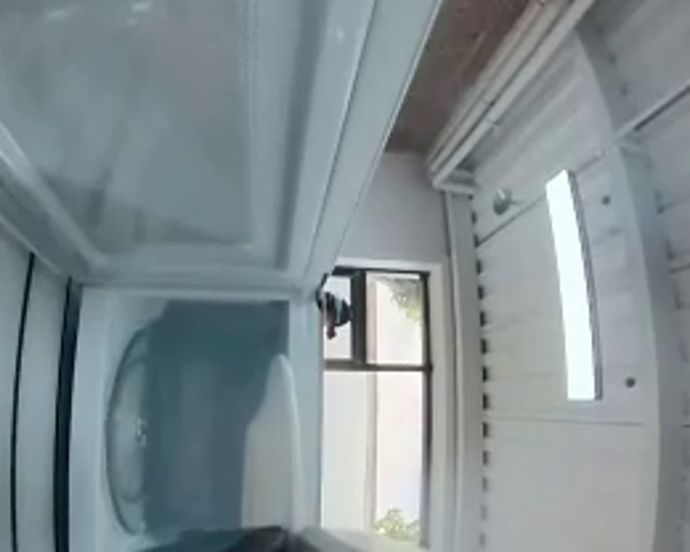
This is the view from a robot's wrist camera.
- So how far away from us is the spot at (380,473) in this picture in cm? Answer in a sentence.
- Relative to the camera, the spot at (380,473) sits at a depth of 296 cm.
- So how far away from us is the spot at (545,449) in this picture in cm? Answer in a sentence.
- Relative to the camera, the spot at (545,449) sits at a depth of 222 cm.
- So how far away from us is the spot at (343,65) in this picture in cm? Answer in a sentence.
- Relative to the camera, the spot at (343,65) sits at a depth of 13 cm.
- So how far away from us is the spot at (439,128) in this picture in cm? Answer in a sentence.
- Relative to the camera, the spot at (439,128) sits at a depth of 317 cm.
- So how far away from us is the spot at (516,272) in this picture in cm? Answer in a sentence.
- Relative to the camera, the spot at (516,272) sits at a depth of 275 cm.
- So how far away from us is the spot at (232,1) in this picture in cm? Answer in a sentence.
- Relative to the camera, the spot at (232,1) sits at a depth of 11 cm.
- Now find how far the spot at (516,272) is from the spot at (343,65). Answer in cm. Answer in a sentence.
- The estimated distance from the spot at (516,272) to the spot at (343,65) is 288 cm.
